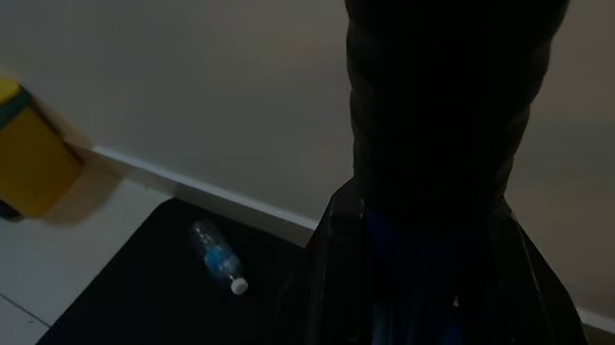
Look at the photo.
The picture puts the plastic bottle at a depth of 37.3 inches.
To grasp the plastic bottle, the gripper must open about 2.3 inches.
